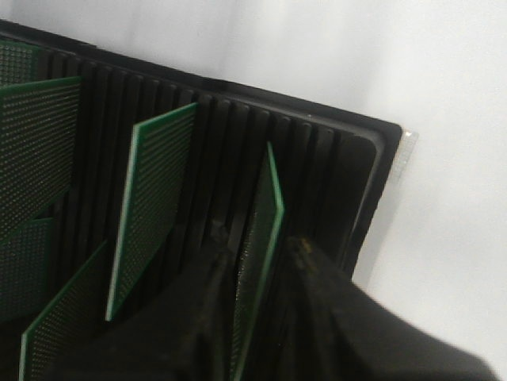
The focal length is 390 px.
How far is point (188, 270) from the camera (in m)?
0.100
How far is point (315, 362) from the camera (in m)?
0.078
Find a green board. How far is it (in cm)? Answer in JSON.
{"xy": [254, 289], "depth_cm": 10.3}
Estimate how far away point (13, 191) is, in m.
0.150
